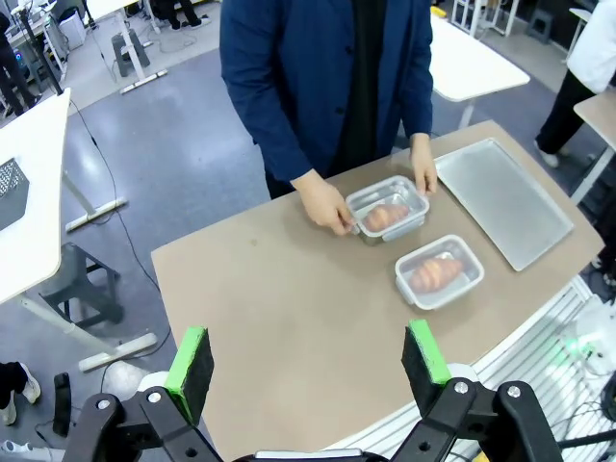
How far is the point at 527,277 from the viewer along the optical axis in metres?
0.765

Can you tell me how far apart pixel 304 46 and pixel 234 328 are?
620 mm

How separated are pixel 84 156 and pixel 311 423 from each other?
8.935 feet

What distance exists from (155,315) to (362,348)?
4.431 feet

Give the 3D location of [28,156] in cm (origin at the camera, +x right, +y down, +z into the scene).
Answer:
(-120.7, -34.5, 113.7)

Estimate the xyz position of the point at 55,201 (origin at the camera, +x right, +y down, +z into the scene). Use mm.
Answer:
(-864, -118, 974)

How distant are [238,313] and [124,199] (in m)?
1.747

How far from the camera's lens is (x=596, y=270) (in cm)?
170.7

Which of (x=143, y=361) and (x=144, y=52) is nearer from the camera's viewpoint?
(x=143, y=361)

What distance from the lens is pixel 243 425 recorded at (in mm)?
621

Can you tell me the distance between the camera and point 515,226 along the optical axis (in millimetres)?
847

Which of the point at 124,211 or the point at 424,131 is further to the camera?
the point at 124,211

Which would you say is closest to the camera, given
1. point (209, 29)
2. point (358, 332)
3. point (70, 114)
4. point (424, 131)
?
point (358, 332)

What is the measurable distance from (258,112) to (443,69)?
962 mm

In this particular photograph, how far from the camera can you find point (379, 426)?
72.3 cm

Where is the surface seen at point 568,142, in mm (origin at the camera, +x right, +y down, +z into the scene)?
(2188, -784, 2283)

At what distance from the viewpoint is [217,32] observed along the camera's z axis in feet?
11.197

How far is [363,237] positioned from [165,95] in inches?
104.98

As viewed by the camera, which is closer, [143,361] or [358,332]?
[358,332]

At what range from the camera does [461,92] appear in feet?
3.853

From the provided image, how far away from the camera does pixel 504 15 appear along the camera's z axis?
3.629m

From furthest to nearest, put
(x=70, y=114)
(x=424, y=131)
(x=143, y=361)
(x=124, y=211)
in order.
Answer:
(x=70, y=114) > (x=124, y=211) > (x=143, y=361) > (x=424, y=131)

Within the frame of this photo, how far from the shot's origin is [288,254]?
82.2 centimetres
